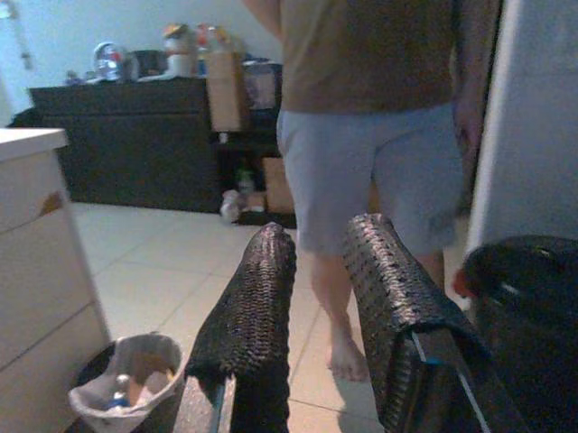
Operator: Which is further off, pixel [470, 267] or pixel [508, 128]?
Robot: pixel [508, 128]
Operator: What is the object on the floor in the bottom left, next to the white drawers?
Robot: A lined trash bin
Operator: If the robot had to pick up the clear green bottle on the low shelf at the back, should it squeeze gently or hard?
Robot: Gently
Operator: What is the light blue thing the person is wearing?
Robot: A pair of shorts
